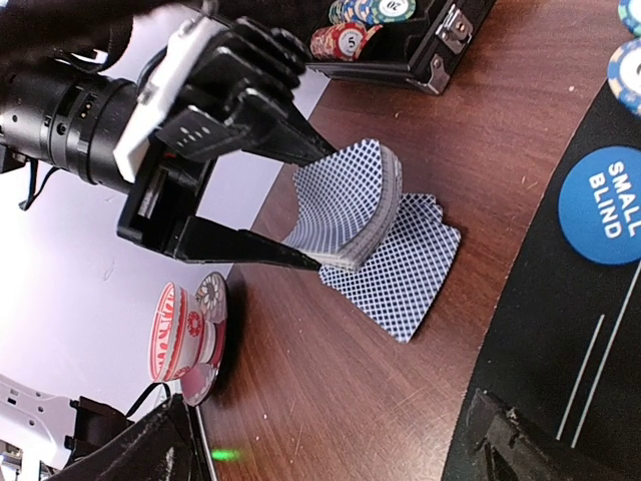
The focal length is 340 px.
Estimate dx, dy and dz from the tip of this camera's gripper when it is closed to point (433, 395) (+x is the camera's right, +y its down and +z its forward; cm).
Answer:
(4.9, 1.9, 5.0)

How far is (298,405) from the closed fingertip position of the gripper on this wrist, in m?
0.140

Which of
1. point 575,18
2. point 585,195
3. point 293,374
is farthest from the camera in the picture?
point 293,374

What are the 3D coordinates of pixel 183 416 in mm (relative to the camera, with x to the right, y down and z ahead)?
(-44, 55, 88)

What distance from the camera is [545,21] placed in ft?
0.477

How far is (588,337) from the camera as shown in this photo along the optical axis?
0.095 metres

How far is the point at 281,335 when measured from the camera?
26.2 cm

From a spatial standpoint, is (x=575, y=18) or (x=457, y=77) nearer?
(x=575, y=18)

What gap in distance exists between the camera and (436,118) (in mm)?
202

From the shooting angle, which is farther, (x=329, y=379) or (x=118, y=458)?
(x=329, y=379)

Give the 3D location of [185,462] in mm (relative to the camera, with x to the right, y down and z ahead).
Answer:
(-43, 69, 82)

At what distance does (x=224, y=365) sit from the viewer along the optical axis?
13.02 inches

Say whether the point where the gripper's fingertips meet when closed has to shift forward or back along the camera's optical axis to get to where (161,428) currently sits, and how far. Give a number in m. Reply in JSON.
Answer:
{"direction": "back", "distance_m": 0.018}

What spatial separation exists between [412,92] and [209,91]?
7.54 inches

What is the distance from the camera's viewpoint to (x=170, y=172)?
0.134 meters

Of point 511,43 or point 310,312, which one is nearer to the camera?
point 511,43

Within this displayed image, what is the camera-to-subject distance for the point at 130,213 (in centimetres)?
12.6

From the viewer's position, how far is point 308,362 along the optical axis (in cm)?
22.4

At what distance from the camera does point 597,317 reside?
9.4 cm

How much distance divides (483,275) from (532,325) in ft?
0.117

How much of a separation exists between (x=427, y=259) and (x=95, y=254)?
16.63 inches

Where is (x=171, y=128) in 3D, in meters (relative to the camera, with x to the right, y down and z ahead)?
(-0.043, -0.030, 0.085)

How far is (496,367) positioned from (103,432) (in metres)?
0.340

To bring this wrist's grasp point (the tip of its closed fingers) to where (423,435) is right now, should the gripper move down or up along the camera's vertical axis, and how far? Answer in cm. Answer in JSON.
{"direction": "down", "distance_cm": 3.8}

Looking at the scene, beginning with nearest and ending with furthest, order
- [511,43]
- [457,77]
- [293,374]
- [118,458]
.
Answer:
1. [118,458]
2. [511,43]
3. [457,77]
4. [293,374]

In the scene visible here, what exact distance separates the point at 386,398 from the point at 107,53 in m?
0.232

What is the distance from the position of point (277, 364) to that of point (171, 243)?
151 mm
